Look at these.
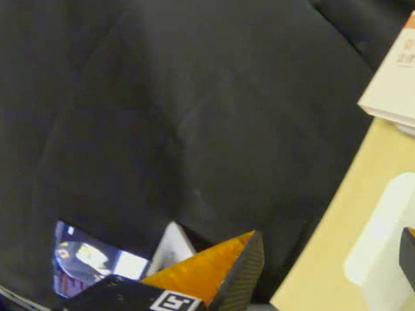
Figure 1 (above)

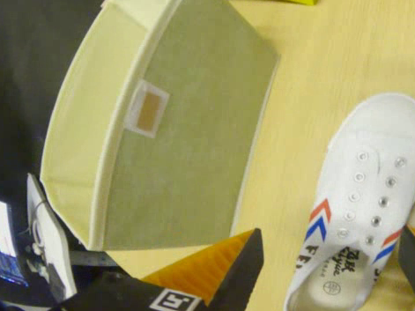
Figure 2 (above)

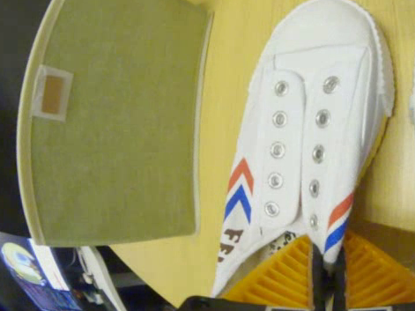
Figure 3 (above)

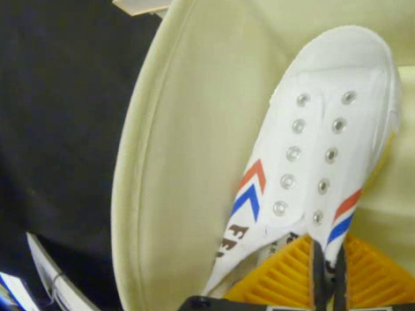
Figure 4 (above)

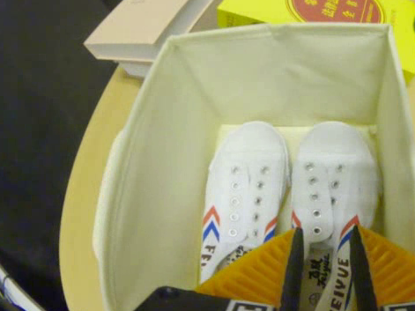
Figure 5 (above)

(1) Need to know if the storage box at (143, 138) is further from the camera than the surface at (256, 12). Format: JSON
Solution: {"value": false}
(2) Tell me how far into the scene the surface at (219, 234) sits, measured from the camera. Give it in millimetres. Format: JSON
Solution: {"value_mm": 241}
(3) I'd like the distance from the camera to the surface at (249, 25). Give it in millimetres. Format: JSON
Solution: {"value_mm": 189}
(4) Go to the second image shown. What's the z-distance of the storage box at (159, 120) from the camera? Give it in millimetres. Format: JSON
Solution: {"value_mm": 225}
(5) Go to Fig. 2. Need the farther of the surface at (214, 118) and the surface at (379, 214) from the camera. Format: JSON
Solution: {"value": "surface at (214, 118)"}
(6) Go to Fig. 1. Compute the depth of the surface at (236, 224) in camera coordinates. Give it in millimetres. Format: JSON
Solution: {"value_mm": 973}
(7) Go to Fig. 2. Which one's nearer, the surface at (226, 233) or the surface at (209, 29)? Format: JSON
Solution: {"value": "surface at (209, 29)"}
